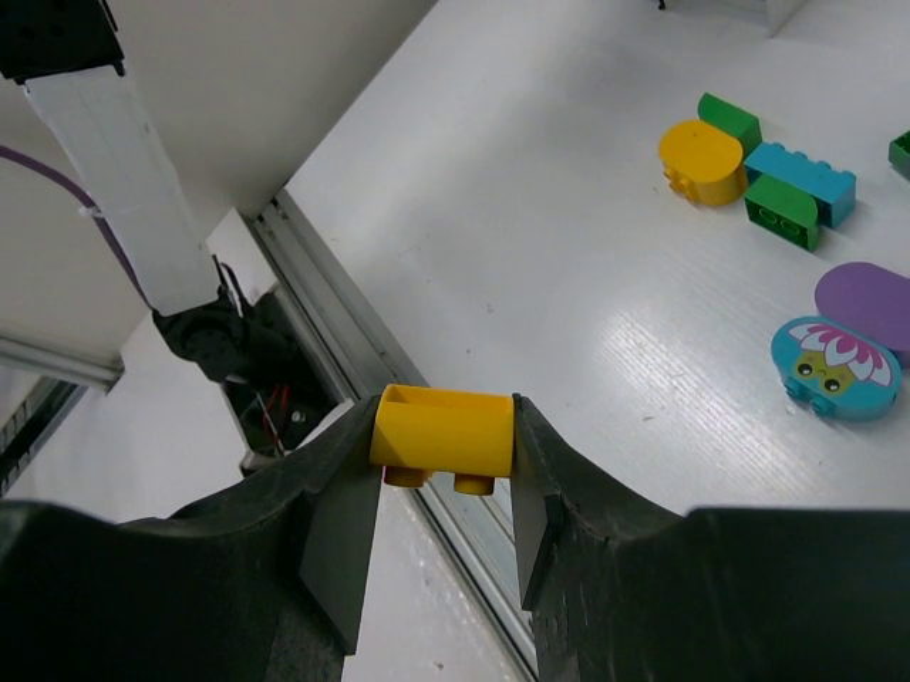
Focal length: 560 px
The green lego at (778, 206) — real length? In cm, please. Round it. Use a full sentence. Judging from the image, the green lego at (778, 206) is about 5 centimetres long.
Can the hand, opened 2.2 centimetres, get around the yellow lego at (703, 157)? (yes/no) no
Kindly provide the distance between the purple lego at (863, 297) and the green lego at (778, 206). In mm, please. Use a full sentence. The direct distance between the purple lego at (863, 297) and the green lego at (778, 206) works out to 76 millimetres.
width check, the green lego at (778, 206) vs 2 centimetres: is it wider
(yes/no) yes
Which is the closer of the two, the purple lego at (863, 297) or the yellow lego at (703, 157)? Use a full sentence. Out of the purple lego at (863, 297) and the yellow lego at (703, 157), closest to the camera is the purple lego.
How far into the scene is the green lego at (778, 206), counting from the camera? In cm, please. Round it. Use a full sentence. The green lego at (778, 206) is at a depth of 34 centimetres.
